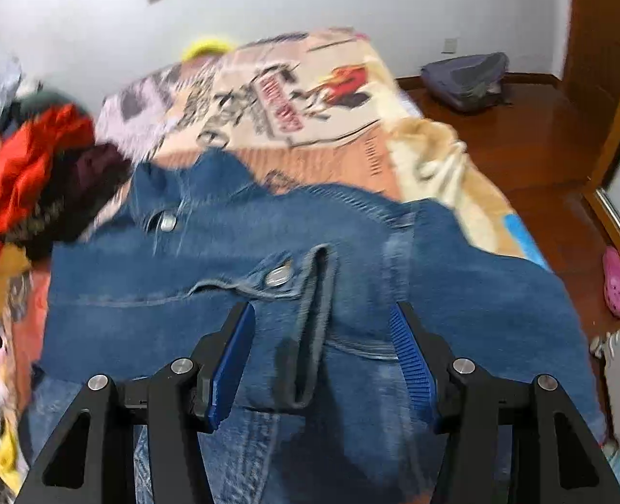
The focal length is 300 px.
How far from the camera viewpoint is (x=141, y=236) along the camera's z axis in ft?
1.06

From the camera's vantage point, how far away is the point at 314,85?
53.0cm

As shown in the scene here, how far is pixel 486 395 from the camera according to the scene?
0.196ft

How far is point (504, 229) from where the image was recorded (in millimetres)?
238

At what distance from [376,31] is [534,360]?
150.0 centimetres

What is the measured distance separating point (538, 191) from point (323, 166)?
3.187ft

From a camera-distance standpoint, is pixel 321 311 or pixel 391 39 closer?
pixel 321 311

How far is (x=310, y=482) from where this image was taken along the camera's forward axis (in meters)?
0.12

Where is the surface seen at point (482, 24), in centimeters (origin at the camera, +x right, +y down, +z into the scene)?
(90.1, -118.0, 101.5)

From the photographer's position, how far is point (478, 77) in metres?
1.01

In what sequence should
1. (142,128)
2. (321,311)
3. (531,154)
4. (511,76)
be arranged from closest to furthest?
(321,311)
(142,128)
(531,154)
(511,76)

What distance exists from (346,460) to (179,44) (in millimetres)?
1589

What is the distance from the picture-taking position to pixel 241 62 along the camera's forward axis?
0.57 meters

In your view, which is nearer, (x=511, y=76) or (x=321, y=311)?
(x=321, y=311)

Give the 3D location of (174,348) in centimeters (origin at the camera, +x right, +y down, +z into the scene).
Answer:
(-9.9, 7.2, 19.5)

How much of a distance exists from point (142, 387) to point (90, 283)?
1.056 ft

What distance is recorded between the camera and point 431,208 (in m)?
0.21

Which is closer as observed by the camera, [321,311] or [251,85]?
[321,311]

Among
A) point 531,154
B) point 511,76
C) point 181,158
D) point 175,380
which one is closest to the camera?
point 175,380

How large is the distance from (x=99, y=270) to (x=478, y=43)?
1.82 metres

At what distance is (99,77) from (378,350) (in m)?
1.79

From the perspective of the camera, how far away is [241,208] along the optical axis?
28.8 centimetres

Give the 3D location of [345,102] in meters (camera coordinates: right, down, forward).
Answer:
(0.062, -0.267, 0.483)
